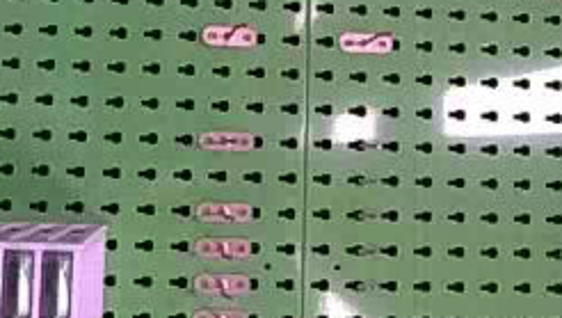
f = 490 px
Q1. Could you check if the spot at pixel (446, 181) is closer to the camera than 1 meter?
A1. yes

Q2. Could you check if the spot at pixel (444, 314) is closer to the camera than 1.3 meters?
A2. yes

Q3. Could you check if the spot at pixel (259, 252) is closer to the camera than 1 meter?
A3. yes

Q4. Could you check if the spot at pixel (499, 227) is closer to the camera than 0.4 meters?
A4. no

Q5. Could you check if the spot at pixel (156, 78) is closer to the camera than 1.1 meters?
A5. yes

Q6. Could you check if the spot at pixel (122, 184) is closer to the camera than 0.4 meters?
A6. no

